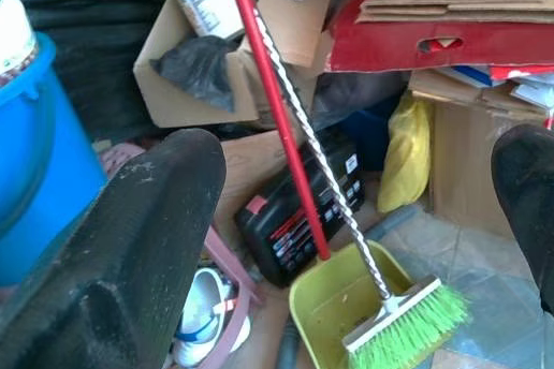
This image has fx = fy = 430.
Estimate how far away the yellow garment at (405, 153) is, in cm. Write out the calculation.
True size ≈ 8.8 cm
Edge pixels: (388, 151), (429, 157)
Apparent size = √((429 − 388)² + (157 − 151)²) = 41 px
Distance from the camera = focal length × true size ÷ apparent size = 430 × 8.8 ÷ 41 = 92.3 cm
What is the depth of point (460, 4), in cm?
53.1
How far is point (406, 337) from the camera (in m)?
0.776
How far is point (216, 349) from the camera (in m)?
0.804
